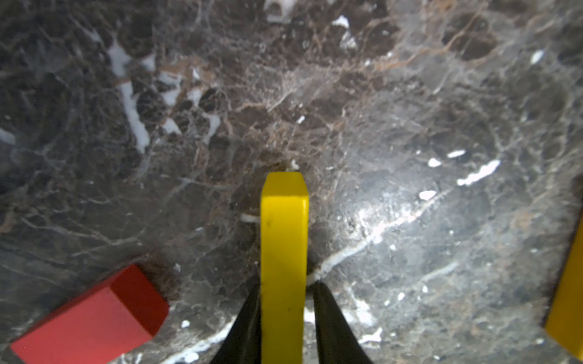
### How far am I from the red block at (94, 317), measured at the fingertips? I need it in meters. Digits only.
0.082

